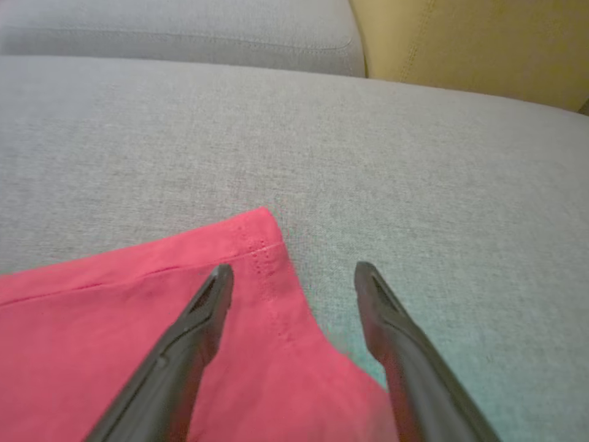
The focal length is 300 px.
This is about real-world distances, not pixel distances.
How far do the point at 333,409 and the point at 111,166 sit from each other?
185mm

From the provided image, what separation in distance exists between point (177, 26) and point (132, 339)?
462 millimetres

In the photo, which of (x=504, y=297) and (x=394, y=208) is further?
(x=394, y=208)

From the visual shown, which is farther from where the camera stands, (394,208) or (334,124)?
(334,124)

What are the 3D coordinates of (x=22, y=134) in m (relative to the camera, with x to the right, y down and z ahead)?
(-0.193, -0.061, 0.210)

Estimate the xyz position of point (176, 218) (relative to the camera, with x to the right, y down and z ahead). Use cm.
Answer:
(-6.4, -0.1, 16.3)

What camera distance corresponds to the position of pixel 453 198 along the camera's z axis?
191 millimetres

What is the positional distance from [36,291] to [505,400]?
0.208m

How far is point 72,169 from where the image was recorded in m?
0.185

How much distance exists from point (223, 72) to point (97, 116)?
117 mm

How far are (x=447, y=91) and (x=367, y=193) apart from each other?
0.186 metres

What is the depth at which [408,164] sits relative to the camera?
0.211 metres

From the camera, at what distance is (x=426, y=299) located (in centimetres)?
14.4

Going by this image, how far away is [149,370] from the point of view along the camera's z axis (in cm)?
6.5

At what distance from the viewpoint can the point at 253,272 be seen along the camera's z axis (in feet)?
0.477

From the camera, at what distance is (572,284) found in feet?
0.515

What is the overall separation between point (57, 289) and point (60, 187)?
0.074 meters

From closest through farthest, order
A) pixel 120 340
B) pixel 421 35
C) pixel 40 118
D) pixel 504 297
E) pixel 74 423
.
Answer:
pixel 74 423 → pixel 120 340 → pixel 504 297 → pixel 40 118 → pixel 421 35

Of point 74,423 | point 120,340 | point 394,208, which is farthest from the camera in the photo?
point 394,208

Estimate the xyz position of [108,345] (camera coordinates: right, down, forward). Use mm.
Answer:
(-77, 51, 118)

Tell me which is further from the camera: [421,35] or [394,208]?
[421,35]

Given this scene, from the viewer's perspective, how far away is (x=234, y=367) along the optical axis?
0.119 meters

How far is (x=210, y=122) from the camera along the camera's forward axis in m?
0.230
